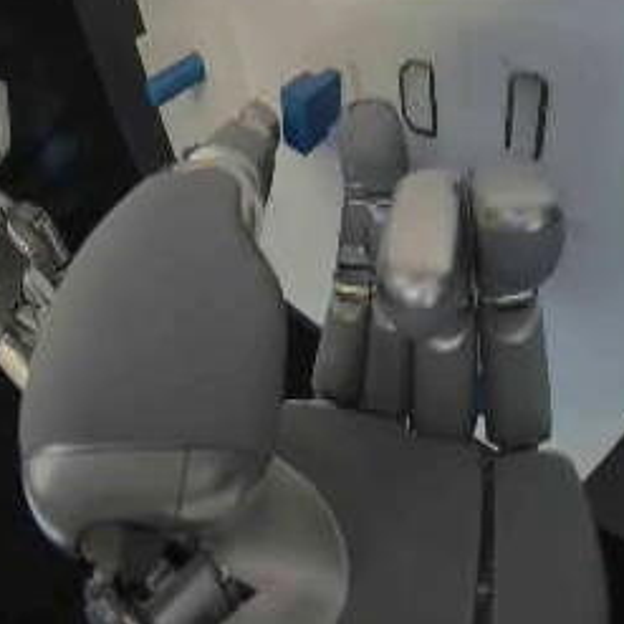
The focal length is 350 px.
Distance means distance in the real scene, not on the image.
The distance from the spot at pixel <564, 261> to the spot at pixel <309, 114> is 102 mm.
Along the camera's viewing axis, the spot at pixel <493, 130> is 93 mm out.
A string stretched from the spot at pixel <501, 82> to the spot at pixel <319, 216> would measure 120 mm.
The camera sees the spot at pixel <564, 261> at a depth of 103 mm.
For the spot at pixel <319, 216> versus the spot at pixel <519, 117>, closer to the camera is the spot at pixel <519, 117>.
